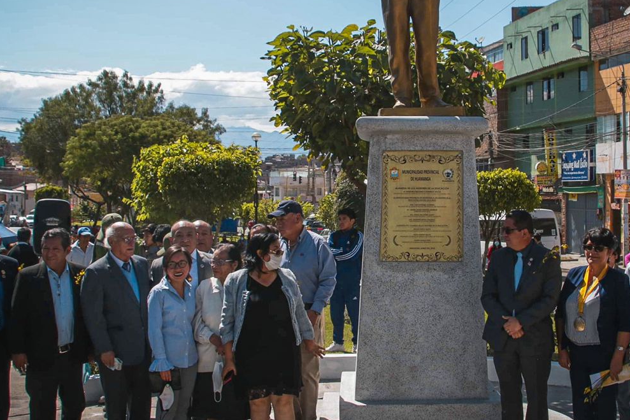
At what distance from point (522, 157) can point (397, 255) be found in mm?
39296

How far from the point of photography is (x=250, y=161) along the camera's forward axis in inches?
969

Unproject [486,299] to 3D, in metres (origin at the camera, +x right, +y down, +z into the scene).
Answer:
(1.22, 0.64, 5.50)

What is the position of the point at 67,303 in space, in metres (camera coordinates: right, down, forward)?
(-1.90, 0.71, 6.16)

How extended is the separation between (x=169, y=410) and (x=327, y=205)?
3045cm

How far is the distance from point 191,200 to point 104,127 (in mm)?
22655

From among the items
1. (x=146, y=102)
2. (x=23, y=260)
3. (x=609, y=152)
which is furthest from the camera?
(x=146, y=102)

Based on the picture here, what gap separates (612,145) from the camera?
3374cm

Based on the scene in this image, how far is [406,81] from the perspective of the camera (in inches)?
248

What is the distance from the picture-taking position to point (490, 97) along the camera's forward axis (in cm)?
924

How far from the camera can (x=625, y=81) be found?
1278 inches

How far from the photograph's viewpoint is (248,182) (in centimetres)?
2455

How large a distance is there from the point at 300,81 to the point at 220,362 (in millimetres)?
3883

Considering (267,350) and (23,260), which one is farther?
(23,260)

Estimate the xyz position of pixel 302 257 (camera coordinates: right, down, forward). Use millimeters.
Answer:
(-99, 404, 6677)

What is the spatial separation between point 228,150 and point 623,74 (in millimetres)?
17974

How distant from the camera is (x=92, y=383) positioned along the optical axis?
8144mm

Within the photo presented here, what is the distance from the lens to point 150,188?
2400cm

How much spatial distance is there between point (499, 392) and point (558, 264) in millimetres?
1285

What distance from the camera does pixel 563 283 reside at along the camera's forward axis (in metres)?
5.71

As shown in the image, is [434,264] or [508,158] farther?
[508,158]

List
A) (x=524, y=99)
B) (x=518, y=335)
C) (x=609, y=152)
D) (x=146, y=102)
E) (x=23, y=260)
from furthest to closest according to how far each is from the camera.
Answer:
(x=146, y=102), (x=524, y=99), (x=609, y=152), (x=23, y=260), (x=518, y=335)

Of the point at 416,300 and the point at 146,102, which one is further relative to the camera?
the point at 146,102
